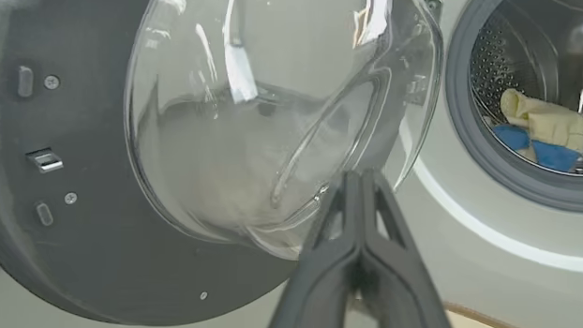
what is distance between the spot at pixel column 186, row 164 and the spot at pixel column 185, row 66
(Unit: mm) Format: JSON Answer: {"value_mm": 74}
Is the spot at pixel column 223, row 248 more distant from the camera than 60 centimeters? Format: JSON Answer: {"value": false}
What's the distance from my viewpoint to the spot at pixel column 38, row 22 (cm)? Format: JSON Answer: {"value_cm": 25.8}
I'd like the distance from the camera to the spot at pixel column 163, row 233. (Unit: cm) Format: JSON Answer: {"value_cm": 37.9}
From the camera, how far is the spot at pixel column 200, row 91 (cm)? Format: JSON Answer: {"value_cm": 31.8}
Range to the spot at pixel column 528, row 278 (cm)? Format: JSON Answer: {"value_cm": 60.7}
